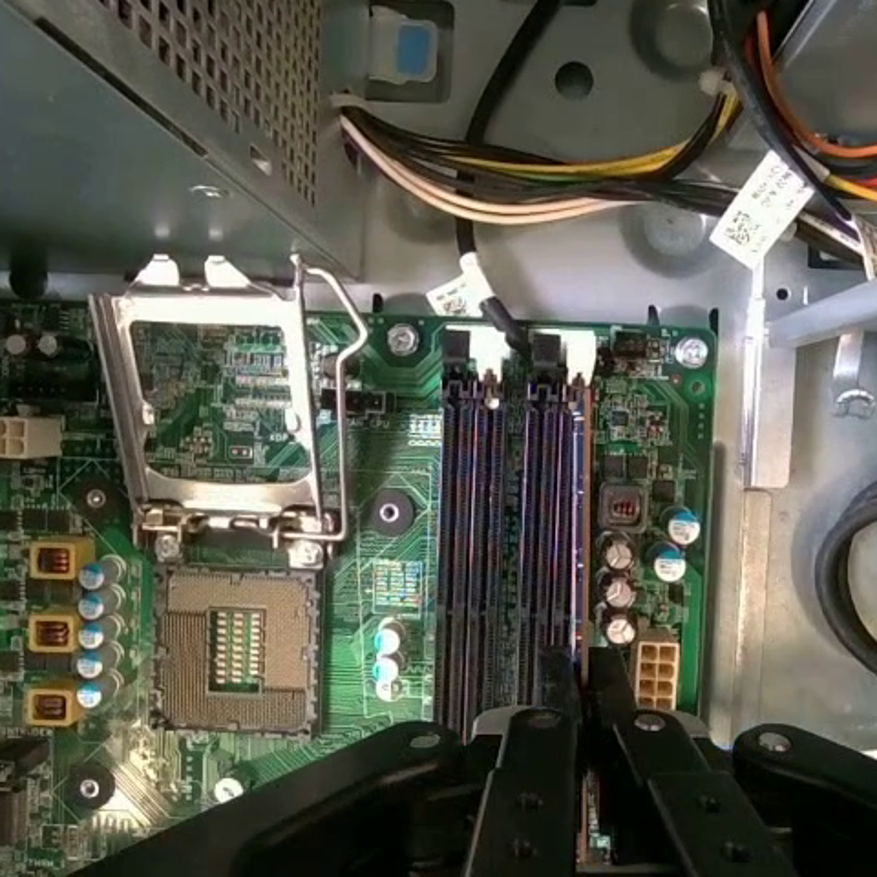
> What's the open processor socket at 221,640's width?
around 41mm
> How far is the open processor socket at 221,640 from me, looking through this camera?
around 184mm
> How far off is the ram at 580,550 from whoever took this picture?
around 172mm
